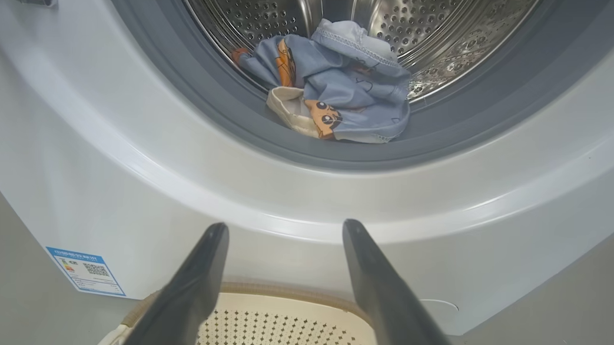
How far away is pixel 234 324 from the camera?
1.083ft

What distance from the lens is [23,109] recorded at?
17.4 cm

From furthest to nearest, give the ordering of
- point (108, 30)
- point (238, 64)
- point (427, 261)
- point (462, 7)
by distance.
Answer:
1. point (462, 7)
2. point (427, 261)
3. point (238, 64)
4. point (108, 30)

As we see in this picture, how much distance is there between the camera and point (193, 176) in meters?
0.23

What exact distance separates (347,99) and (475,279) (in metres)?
0.24

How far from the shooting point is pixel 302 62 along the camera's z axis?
0.24 meters

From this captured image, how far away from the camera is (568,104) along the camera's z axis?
7.73 inches

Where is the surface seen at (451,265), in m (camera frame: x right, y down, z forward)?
(0.147, 0.095, 0.295)

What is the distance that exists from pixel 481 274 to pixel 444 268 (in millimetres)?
45

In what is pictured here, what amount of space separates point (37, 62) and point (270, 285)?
27.1 centimetres

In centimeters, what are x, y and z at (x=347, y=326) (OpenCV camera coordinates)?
(4.5, 17.2, 31.6)

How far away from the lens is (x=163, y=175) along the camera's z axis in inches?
8.79

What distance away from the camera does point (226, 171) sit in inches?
9.11

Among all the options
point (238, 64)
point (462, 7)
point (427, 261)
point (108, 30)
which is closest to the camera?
point (108, 30)

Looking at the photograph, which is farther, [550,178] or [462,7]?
[462,7]

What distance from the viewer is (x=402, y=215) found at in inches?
10.41

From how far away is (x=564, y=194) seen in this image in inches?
9.04

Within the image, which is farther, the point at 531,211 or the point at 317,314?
the point at 317,314

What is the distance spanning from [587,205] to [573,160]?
51 millimetres

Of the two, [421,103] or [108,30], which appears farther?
[421,103]

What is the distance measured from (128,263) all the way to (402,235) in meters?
0.28

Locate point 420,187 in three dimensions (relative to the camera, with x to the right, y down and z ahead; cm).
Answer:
(9.6, 1.3, 24.6)

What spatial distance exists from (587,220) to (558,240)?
30 mm
